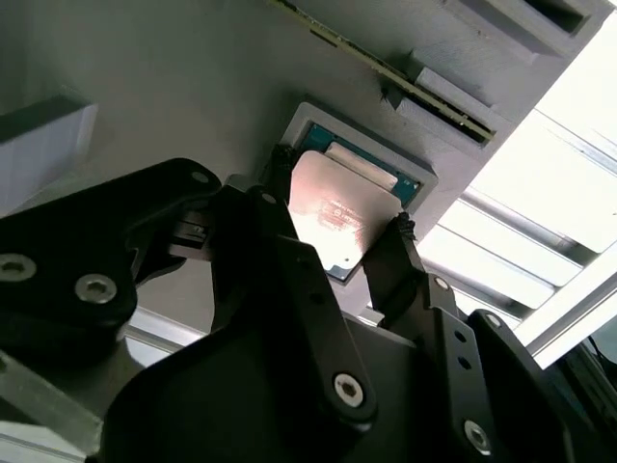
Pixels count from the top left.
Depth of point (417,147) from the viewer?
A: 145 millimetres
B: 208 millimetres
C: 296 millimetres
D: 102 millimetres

A

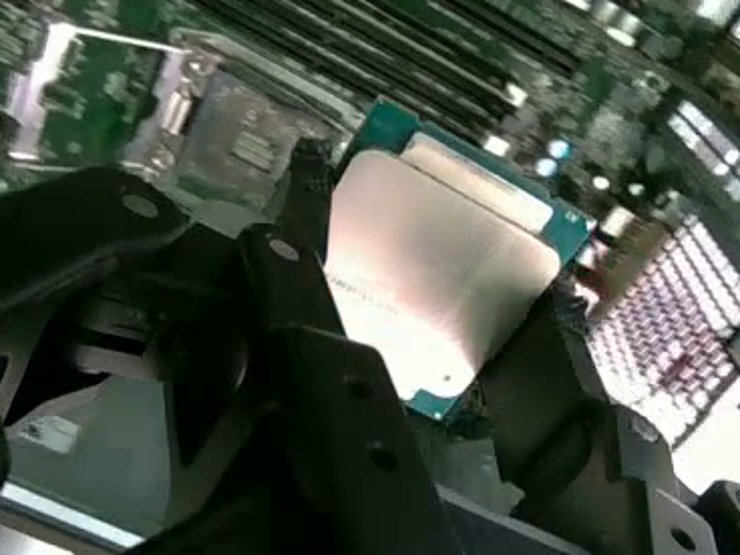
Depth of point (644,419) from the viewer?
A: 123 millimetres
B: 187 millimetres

A

